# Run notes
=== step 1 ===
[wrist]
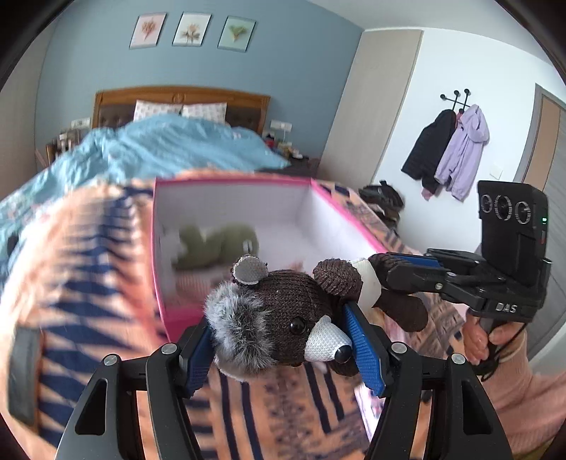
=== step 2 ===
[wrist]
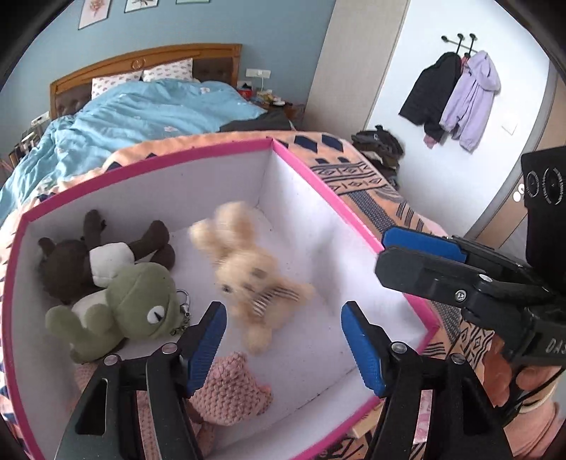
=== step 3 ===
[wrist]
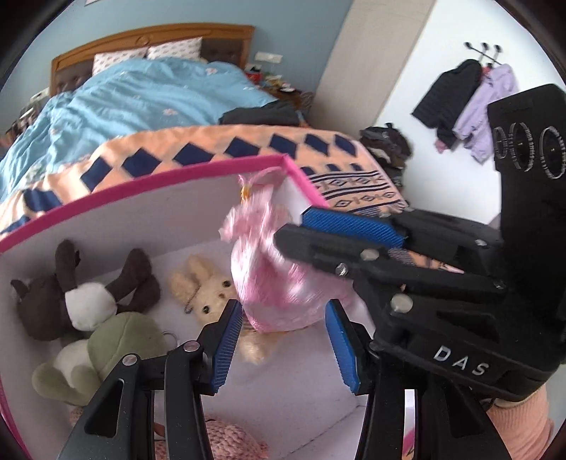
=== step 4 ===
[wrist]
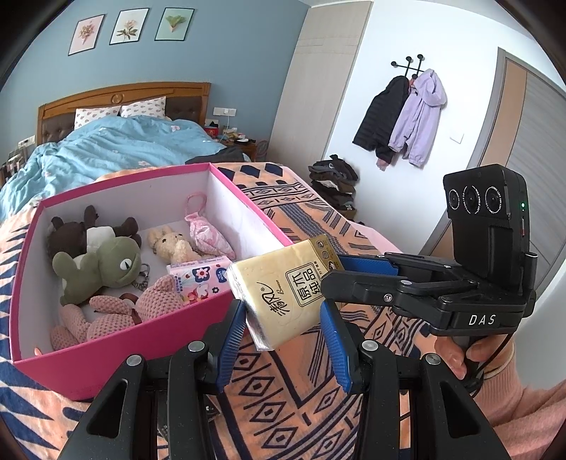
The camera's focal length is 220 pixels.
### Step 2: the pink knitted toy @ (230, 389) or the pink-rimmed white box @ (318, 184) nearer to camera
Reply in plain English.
The pink knitted toy, I think.

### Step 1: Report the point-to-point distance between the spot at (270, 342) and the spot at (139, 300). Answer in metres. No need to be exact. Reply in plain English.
About 0.24 m, straight-line.

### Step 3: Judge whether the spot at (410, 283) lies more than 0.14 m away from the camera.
No.

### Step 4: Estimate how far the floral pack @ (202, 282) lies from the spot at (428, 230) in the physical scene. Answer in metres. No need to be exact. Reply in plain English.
They're about 1.50 m apart.

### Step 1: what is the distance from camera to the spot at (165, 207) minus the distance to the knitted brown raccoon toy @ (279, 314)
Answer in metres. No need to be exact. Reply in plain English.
Approximately 0.21 m.

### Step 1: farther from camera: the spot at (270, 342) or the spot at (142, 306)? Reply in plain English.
The spot at (142, 306).

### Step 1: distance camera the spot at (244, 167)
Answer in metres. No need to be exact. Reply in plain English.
Roughly 1.03 m.

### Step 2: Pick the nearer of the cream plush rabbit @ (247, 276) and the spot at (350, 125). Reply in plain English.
The cream plush rabbit @ (247, 276) is nearer.

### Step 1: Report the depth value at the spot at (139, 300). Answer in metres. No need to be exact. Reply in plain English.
It's 0.24 m away.

